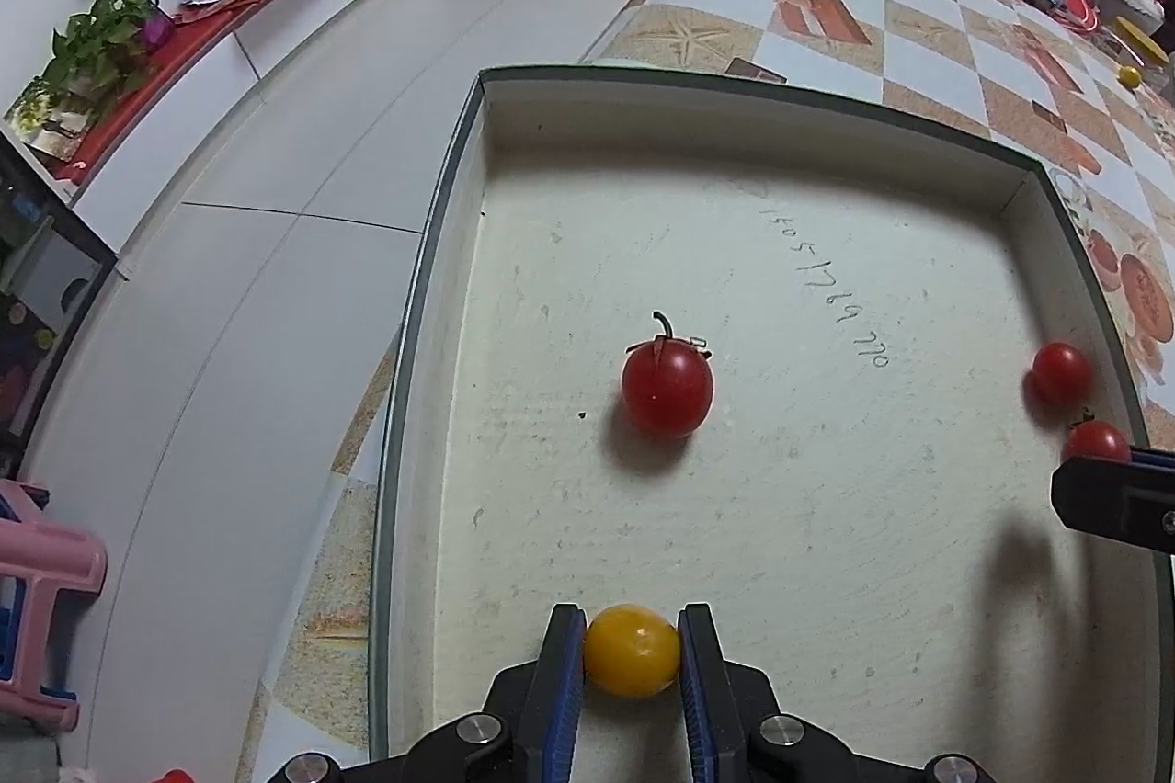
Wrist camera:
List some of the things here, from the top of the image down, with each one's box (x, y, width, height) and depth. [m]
red cherry tomato: [621, 312, 92, 126], 0.127 m
red cherry tomato: [1031, 342, 63, 65], 0.145 m

